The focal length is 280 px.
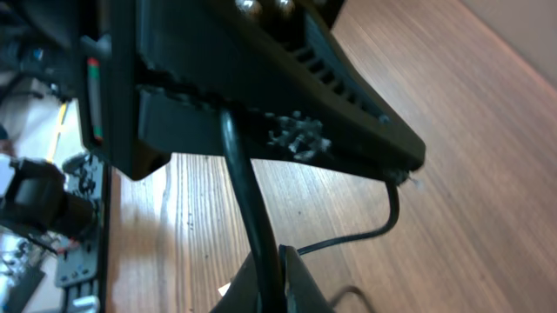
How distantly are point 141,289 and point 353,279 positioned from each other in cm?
30.1

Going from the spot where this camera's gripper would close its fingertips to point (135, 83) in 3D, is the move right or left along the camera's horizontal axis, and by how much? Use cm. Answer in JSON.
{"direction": "left", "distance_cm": 3.8}

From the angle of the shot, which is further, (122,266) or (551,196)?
(122,266)

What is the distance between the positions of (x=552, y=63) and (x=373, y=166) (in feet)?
1.732

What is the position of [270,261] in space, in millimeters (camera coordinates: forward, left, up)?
(71, 1, -27)

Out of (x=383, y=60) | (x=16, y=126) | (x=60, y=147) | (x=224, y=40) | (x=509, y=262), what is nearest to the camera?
(x=224, y=40)

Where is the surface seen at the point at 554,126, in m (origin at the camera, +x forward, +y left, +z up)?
(0.393, -0.392, 0.041)

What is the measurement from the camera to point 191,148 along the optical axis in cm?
8.6

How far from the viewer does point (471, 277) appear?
0.331 meters

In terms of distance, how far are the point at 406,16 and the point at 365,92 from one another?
57.8cm

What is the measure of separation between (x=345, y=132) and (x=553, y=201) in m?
0.434

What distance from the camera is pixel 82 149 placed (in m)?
0.566

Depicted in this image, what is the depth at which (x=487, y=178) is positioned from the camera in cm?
37.9

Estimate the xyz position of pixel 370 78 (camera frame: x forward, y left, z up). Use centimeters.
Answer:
(49.9, -16.8, 13.7)

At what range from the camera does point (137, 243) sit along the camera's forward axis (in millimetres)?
445

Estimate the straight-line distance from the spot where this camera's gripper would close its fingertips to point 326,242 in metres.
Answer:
0.309

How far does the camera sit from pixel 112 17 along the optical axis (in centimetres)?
6.7

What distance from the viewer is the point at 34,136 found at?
6.084 ft

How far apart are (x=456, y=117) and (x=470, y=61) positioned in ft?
0.399

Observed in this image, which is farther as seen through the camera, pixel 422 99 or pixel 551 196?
pixel 422 99

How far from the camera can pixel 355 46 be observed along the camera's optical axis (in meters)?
0.543

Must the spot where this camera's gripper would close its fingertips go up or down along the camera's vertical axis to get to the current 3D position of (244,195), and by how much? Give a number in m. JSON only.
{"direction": "up", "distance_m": 0.025}

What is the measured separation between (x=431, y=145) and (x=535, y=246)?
16.9 centimetres

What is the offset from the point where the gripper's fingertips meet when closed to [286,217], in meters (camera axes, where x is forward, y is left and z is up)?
(0.317, -0.016, -0.056)

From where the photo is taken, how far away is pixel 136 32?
0.067 metres

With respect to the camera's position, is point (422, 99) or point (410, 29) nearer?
point (422, 99)

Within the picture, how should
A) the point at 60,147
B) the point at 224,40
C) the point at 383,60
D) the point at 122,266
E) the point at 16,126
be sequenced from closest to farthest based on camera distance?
the point at 224,40
the point at 122,266
the point at 383,60
the point at 60,147
the point at 16,126
